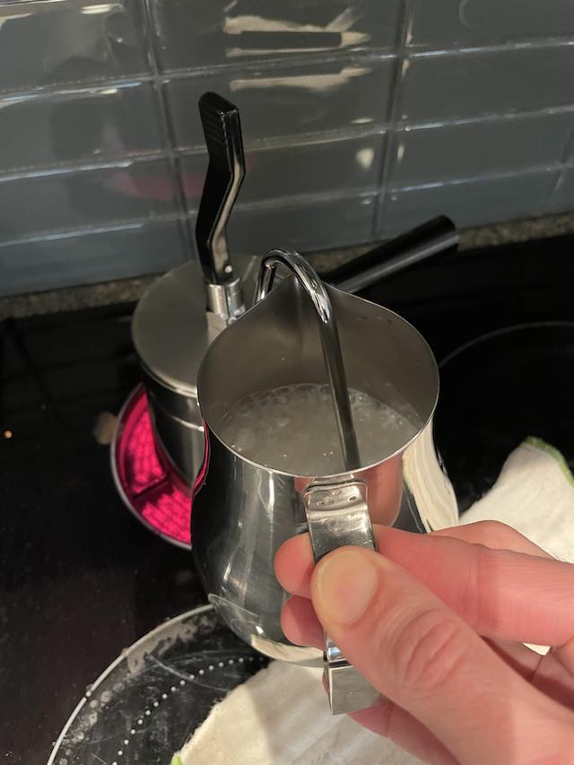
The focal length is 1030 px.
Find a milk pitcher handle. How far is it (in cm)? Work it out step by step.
Position in the image: (327, 535)
Endpoints: (336, 485), (347, 711)
Size in pixels = √((347 - 336)² + (711 - 485)²) = 226 px
Physical size ≈ 7.2 cm
Depth = focal length · physical size / size in pixels = 1030 · 7.2 / 226 = 32.8 cm
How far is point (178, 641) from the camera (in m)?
0.422
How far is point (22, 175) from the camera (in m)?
0.470
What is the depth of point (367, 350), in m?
0.400
